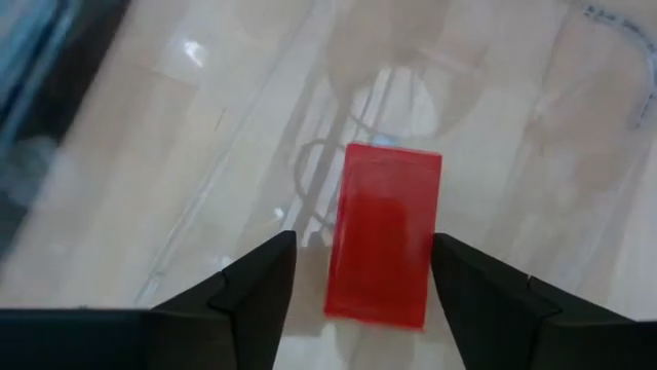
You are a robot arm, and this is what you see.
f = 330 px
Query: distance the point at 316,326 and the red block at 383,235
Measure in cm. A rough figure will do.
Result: 5
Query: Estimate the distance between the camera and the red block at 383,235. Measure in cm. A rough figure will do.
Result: 11
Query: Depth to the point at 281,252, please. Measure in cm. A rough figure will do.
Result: 9
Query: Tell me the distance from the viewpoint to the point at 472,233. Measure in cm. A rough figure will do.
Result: 13
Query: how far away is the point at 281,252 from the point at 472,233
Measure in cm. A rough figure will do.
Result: 8
